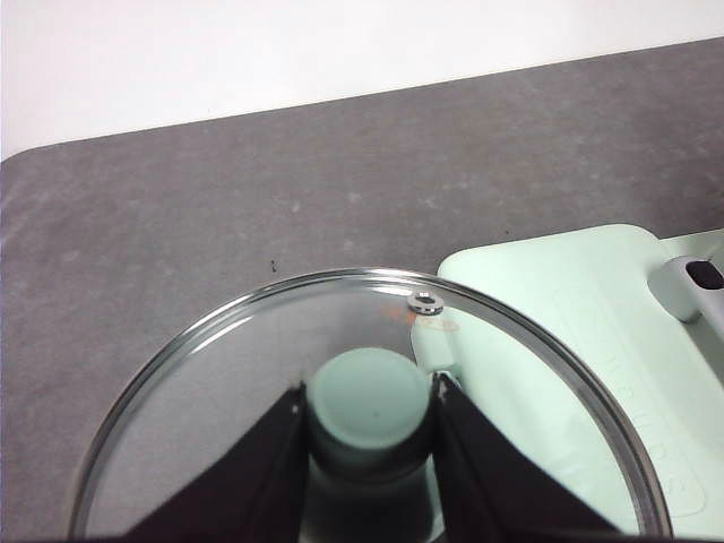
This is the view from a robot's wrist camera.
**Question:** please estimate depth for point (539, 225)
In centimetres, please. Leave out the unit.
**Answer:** 50.9

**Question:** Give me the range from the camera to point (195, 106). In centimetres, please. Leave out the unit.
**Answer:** 66.2

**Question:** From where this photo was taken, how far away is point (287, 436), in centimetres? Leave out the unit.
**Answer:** 9.1

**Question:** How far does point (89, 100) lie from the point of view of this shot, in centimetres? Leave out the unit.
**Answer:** 63.1

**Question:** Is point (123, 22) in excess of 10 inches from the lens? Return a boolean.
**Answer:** true

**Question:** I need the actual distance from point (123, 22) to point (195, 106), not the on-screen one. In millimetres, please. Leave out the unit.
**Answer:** 121

